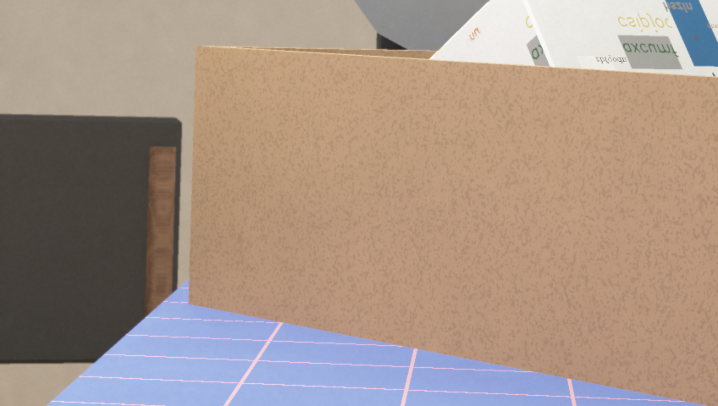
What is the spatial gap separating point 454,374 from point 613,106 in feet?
0.249

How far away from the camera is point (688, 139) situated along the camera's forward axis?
598mm

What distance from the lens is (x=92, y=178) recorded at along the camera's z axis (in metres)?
2.691

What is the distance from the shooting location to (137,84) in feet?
12.330

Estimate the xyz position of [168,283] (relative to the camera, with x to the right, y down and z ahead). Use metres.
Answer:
(-0.199, 0.084, 2.712)

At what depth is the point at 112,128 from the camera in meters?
2.693

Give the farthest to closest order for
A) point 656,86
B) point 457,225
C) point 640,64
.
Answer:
1. point 640,64
2. point 457,225
3. point 656,86

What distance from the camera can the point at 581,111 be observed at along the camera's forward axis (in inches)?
24.65

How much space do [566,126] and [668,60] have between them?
0.092 meters

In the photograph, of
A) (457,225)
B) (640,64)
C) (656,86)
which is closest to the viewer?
(656,86)

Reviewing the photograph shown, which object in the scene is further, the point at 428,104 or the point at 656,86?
the point at 428,104

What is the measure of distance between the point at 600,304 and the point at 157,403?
11.5 centimetres

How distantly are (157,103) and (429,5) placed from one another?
283.6 cm

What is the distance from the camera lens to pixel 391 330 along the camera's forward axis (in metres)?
0.684

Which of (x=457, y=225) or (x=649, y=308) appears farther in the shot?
(x=457, y=225)

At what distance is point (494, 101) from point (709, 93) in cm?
7.3

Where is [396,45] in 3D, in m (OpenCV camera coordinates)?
(0.014, -0.058, 0.958)

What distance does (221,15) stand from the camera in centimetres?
368.6

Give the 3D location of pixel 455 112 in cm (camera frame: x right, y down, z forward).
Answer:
(2.5, -2.3, 66.2)

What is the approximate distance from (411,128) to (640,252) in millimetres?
89

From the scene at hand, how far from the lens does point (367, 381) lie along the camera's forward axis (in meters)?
0.616

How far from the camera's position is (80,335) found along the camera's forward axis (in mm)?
2701

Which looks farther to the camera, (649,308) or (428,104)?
(428,104)
